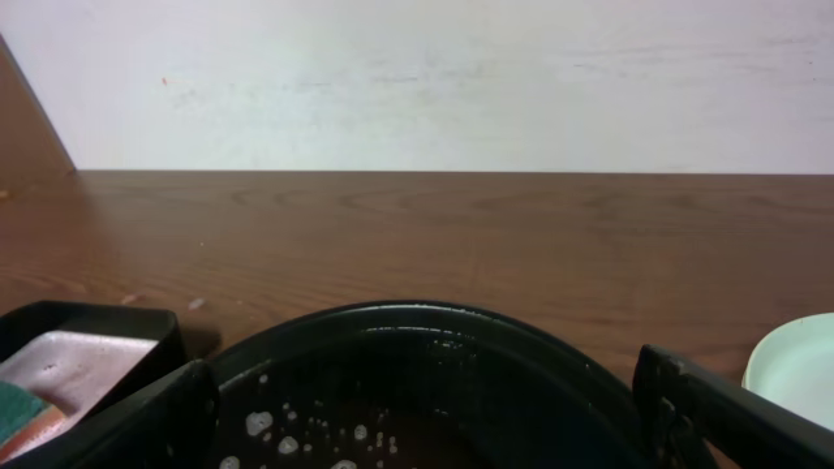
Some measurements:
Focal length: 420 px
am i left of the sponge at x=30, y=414 No.
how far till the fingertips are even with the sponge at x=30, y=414 13.8 cm.
